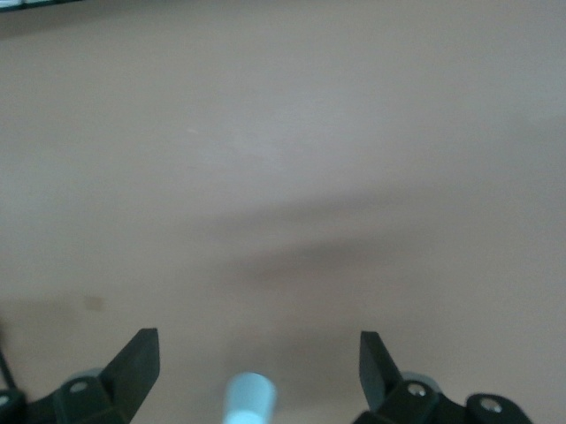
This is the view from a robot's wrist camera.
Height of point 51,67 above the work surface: 0 millimetres
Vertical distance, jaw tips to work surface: 381 millimetres
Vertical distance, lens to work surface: 536 millimetres
